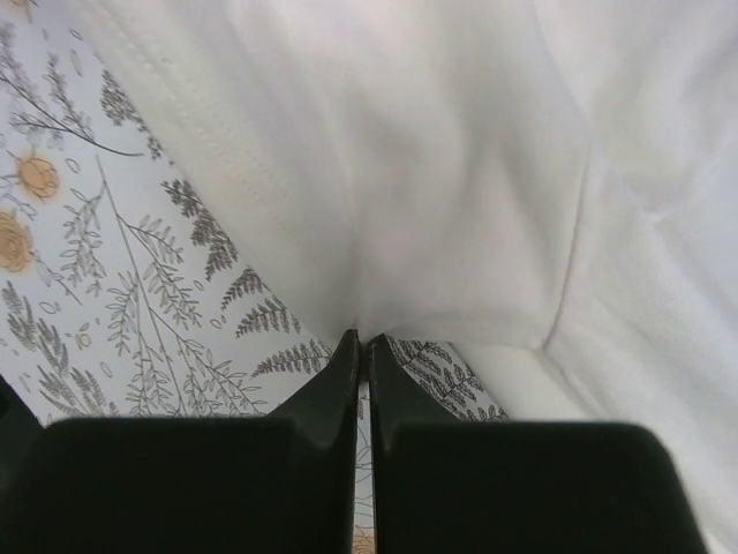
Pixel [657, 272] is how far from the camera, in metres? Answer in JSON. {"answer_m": 0.130}
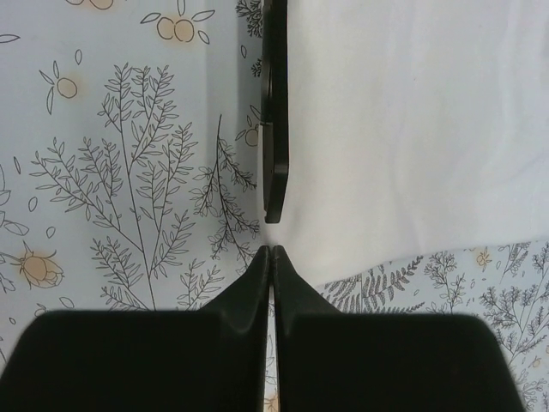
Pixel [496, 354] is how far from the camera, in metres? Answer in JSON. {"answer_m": 0.031}
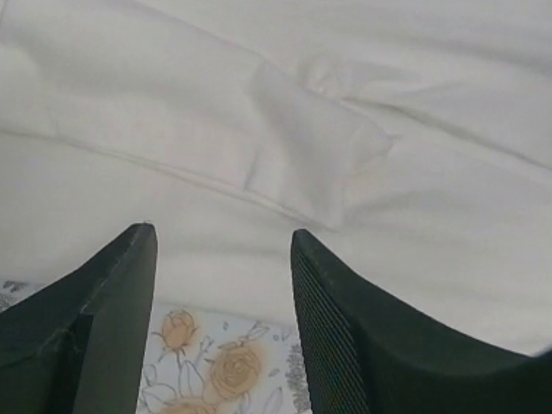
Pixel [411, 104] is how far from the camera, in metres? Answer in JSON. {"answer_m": 0.323}
